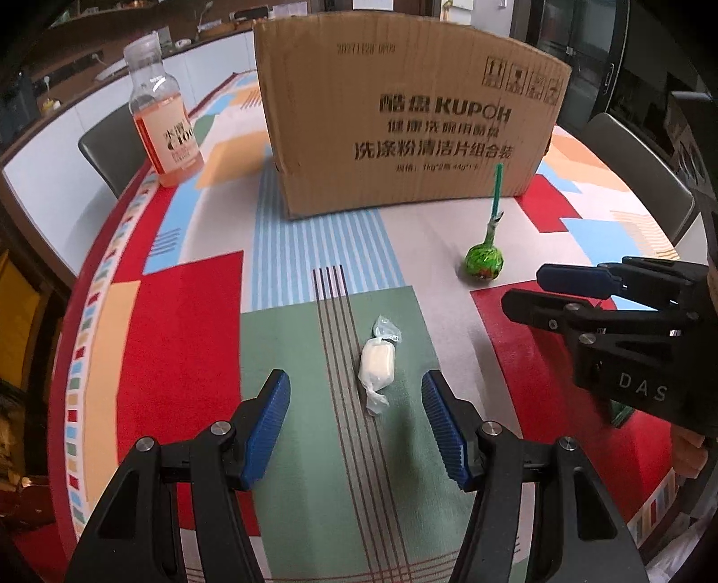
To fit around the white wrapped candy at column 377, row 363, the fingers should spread 1.9 cm.
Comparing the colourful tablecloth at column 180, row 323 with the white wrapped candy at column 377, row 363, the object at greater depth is the colourful tablecloth.
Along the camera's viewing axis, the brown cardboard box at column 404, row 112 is 14.2 cm out.
